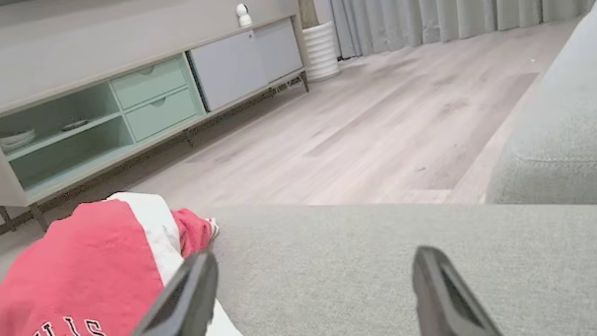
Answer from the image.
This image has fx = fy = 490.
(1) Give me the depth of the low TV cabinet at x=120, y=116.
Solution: 2.24 meters
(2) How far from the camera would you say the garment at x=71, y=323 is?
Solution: 0.28 meters
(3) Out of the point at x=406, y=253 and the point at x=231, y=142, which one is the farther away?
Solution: the point at x=231, y=142
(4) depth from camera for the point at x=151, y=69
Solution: 2.36 meters
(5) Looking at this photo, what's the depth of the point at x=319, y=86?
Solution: 3.46 meters
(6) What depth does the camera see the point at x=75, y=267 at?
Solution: 0.32 meters
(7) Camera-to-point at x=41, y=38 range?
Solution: 2.30 meters
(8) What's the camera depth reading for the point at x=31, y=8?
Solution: 2.26 meters
